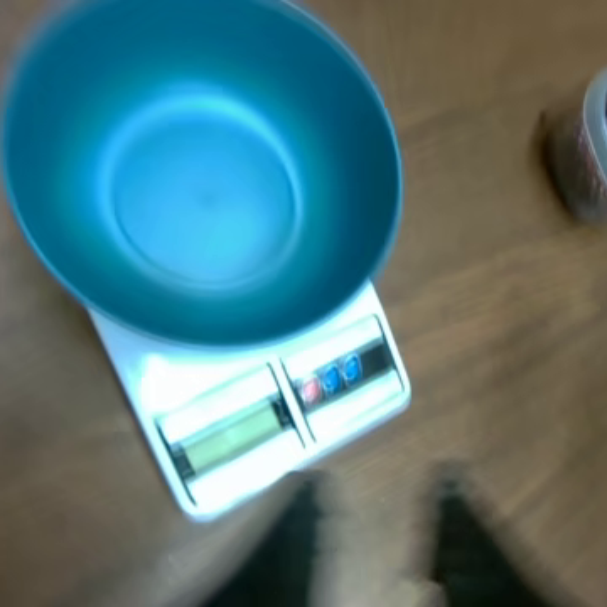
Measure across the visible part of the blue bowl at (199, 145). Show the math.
Actual size ≈ 16.3 cm
Edge pixels: (4, 173), (400, 173)
Size in pixels = 400 - 4 = 396 px
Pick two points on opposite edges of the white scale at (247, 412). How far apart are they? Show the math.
Actual size ≈ 15.0 cm
Edge pixels: (139, 419), (382, 310)
Size in pixels = sqrt((382 - 139)^2 + (419 - 310)^2) = 266 px
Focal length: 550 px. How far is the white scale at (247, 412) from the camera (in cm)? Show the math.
Distance from the camera = focal length * actual size / size in pixels = 550 * 15.0 / 266 = 31.0 cm
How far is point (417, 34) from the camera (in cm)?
40.9
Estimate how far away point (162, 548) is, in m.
0.30
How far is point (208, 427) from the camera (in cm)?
29.5
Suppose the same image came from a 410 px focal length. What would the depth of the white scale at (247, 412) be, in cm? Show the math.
Distance from the camera = focal length * actual size / size in pixels = 410 * 15.0 / 266 = 23.1 cm
